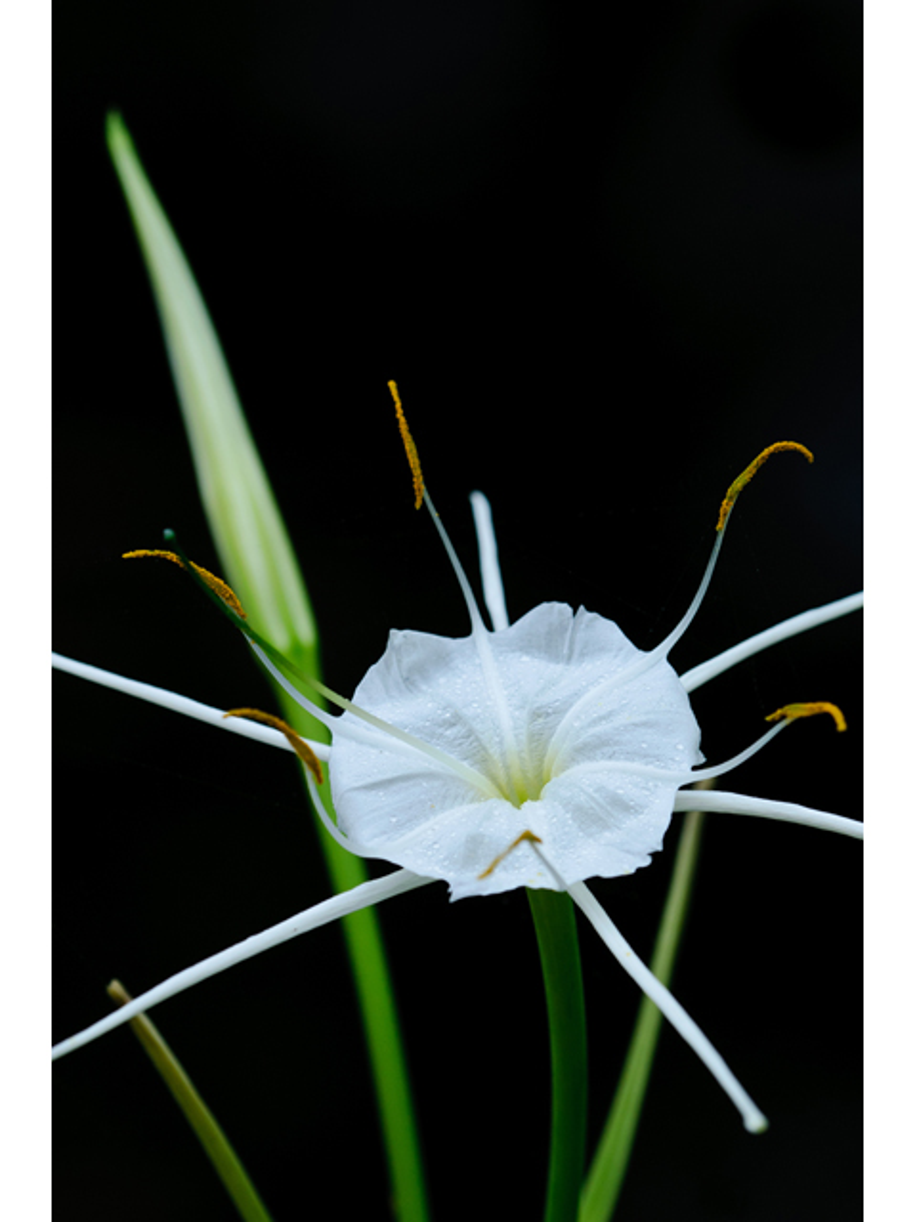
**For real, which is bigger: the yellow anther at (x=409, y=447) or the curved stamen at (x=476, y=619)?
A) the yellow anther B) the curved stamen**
B

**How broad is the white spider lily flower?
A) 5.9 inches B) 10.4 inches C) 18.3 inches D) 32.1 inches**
A

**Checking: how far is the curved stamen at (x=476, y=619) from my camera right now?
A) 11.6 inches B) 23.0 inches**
A

